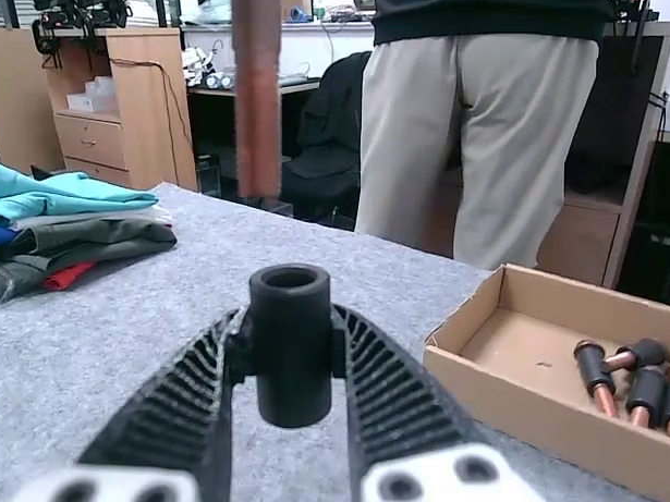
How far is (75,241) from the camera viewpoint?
0.48 m

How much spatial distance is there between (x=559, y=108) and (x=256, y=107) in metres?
0.66

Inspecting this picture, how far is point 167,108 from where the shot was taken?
1.88 m

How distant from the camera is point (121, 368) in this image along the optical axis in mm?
366

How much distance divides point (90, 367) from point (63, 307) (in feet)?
0.36

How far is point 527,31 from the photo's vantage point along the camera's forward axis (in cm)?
64.0

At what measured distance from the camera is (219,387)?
0.10m

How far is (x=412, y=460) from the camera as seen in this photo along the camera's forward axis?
0.08 metres

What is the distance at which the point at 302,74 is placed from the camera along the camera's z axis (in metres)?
1.51

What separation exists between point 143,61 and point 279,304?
1913mm

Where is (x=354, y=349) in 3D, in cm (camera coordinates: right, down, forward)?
(0.4, 2.2, 11.3)

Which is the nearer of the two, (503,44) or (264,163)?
(264,163)

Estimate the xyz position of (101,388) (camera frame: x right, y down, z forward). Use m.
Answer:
(-0.164, 0.096, 0.348)

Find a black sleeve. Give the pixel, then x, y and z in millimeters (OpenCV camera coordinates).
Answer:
(290, 337), at (-11, 20, 117)

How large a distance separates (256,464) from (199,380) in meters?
0.21

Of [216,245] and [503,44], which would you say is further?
[503,44]

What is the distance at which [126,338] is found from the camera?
40.1 cm

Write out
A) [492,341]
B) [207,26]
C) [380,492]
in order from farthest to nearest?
[207,26]
[492,341]
[380,492]
